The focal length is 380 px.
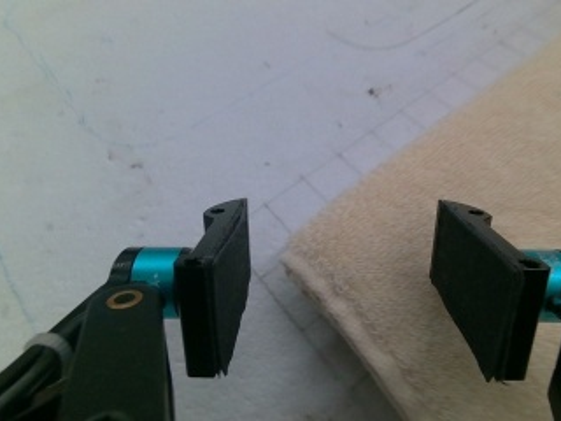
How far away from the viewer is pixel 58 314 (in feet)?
0.448

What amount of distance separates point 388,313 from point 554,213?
79 millimetres

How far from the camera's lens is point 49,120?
19.0 cm

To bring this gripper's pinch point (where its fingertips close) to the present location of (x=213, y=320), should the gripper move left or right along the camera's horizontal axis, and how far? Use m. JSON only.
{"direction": "left", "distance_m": 0.030}

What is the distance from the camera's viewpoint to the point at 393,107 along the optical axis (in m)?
0.177

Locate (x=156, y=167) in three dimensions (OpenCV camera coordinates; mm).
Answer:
(-53, -19, 168)

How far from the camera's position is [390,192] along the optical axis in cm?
14.0

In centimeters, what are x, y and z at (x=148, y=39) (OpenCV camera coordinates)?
(-7.4, -9.7, 21.9)

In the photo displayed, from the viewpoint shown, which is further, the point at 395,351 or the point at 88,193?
the point at 88,193

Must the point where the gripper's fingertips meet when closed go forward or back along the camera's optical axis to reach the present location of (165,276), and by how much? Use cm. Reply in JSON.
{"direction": "back", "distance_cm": 3.3}

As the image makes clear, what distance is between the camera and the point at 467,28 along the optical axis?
20.5cm

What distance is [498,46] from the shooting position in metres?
0.196

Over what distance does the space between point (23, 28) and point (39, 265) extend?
167mm

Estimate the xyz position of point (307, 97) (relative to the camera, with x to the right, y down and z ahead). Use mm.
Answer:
(13, -55, 184)

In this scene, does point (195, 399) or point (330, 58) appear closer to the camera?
point (195, 399)

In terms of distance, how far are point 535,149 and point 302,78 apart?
0.367 ft

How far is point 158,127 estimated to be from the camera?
181 mm

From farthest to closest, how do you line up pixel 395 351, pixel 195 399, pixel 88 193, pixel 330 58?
pixel 330 58 > pixel 88 193 > pixel 195 399 > pixel 395 351

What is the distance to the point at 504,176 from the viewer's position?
14.4cm

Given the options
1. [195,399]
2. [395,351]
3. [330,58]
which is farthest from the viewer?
[330,58]

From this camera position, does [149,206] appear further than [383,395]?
Yes

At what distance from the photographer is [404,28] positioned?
20.8cm

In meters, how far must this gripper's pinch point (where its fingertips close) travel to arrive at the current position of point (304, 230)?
0.022

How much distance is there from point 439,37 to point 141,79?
0.527ft

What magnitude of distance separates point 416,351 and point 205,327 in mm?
55

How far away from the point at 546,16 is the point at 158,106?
8.68 inches

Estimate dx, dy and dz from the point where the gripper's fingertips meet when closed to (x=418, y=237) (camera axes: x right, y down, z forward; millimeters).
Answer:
(29, 1, 11)
